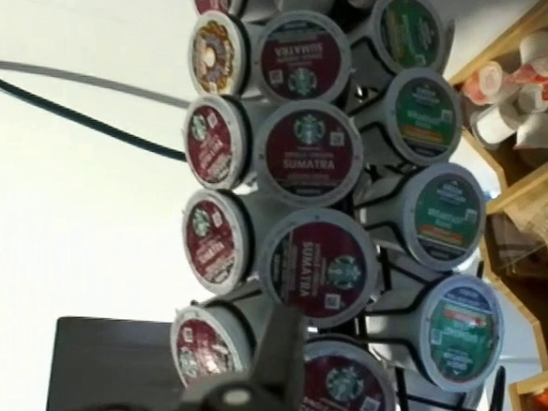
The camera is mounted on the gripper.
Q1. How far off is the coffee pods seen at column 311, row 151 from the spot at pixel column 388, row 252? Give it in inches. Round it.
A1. Roughly 2 inches

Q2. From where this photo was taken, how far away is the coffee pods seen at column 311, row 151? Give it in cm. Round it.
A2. Roughly 31 centimeters

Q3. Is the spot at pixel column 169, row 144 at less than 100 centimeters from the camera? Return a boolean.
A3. True

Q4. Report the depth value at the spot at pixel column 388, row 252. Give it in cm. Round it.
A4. Roughly 30 centimeters

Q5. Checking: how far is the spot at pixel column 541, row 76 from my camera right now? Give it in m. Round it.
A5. Roughly 0.49 meters

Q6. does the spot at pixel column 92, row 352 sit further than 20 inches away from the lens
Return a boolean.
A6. True

